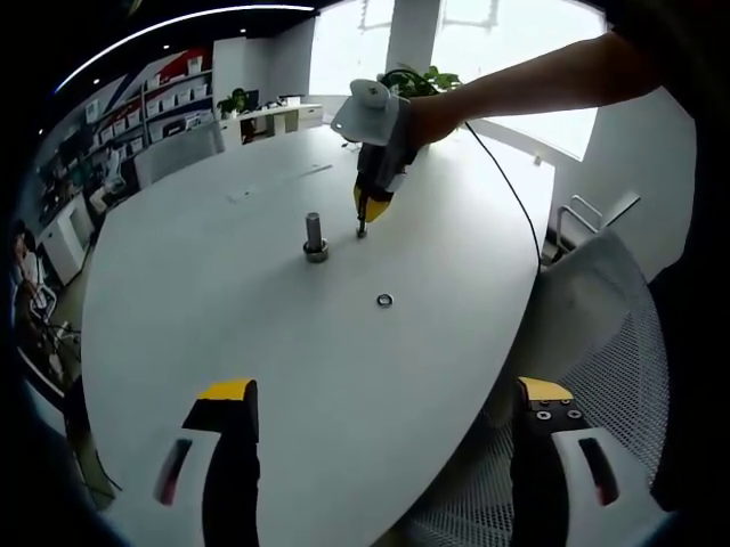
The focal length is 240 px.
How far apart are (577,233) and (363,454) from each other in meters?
1.675

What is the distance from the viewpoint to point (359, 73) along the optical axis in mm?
2248

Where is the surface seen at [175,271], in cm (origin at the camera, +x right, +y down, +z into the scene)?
(-32.2, -1.1, 28.3)

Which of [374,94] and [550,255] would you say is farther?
[550,255]

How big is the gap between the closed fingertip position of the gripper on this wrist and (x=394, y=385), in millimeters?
104

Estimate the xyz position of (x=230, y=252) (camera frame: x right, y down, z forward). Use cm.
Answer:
(-22.9, -4.1, 32.4)

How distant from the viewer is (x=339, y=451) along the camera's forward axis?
0.161 m

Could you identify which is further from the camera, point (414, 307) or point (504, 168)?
point (504, 168)

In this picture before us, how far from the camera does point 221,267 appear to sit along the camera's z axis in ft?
0.985

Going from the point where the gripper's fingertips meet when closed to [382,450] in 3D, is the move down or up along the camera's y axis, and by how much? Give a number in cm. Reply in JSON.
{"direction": "down", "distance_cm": 8.5}

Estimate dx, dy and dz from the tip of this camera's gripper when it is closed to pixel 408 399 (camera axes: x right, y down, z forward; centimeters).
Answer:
(2.5, 5.2, 8.6)

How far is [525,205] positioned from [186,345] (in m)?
0.788

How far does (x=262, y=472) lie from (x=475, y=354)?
0.240 meters

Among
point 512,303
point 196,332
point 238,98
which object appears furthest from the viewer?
point 238,98

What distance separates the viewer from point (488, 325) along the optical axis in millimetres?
269

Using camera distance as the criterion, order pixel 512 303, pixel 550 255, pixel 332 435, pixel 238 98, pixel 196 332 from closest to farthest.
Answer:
pixel 332 435, pixel 196 332, pixel 512 303, pixel 550 255, pixel 238 98

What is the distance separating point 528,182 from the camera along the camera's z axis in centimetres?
76.5

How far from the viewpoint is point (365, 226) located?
14.55 inches

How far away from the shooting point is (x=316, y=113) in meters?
2.515

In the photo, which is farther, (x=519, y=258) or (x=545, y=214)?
(x=545, y=214)

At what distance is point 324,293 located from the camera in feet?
0.934

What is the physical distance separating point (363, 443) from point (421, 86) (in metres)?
0.981

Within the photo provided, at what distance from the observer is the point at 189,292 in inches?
10.25

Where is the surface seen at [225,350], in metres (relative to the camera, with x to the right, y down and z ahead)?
(-0.163, 0.076, 0.213)

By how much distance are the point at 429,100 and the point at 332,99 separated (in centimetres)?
345.5

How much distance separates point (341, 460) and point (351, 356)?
10.4 cm

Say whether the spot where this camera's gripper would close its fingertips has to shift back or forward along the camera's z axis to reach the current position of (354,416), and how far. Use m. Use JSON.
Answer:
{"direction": "forward", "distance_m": 0.071}
